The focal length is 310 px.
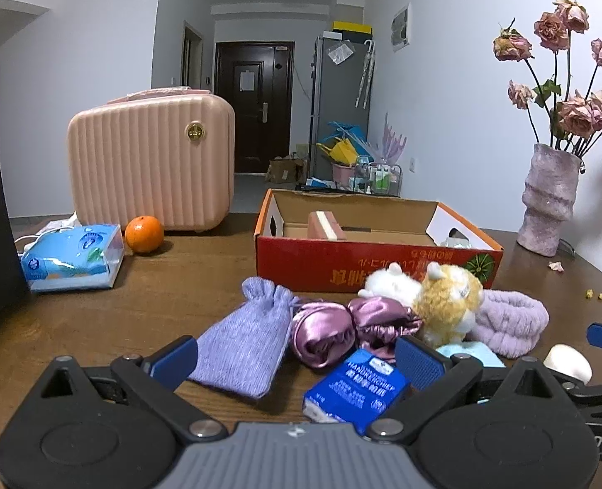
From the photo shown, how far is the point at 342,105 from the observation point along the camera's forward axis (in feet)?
9.256

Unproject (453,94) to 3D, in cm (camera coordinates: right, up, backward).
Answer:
(76.6, 76.6, -129.8)

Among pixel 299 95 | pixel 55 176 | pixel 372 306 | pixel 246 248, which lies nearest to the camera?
pixel 372 306

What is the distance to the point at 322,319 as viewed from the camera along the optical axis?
0.822 ft

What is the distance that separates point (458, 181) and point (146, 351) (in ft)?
4.777

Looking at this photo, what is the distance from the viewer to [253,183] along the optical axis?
13.625 ft

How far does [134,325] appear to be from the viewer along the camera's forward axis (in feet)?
0.952

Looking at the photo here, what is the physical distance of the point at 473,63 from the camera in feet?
3.525

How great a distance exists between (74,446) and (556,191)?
2.462ft

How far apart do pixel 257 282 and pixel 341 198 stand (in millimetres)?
305

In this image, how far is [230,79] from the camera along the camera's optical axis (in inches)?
163.67

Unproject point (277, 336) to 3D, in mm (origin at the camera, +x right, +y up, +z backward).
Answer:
(-19, -74, -240)

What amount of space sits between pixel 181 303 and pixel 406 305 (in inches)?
9.60

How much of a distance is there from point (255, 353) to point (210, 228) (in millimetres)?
336

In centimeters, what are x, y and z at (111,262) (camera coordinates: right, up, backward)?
(-25.3, -2.1, -36.0)

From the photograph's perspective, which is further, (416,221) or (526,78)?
(526,78)

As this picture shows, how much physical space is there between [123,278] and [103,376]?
0.346 m

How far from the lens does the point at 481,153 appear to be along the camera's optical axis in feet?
3.689

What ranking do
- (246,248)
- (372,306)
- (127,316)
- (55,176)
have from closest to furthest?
(372,306) → (127,316) → (246,248) → (55,176)

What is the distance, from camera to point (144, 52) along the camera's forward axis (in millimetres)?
2059

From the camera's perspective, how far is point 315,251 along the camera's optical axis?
348 millimetres

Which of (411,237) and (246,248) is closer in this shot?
(246,248)

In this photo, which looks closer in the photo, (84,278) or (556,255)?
(84,278)
